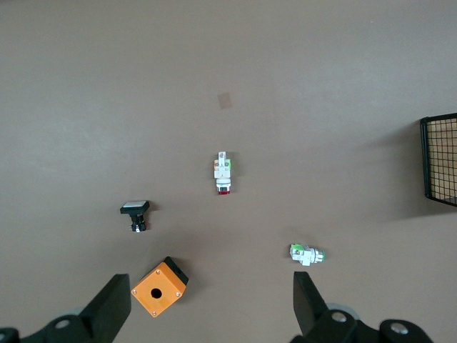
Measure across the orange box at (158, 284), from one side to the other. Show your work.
True span: about 7.5 cm
Opposite edges: (148, 273), (174, 302)
Span in pixels = sqrt((174 - 148)^2 + (302 - 273)^2) = 39 px
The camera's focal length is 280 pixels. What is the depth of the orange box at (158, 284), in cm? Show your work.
Depth = focal length * true span / span in pixels = 280 * 7.5 / 39 = 53.8 cm
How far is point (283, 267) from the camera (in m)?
0.571
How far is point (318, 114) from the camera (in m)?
0.535
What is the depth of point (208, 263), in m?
0.582
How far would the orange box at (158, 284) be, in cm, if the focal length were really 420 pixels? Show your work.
Depth = focal length * true span / span in pixels = 420 * 7.5 / 39 = 80.8 cm
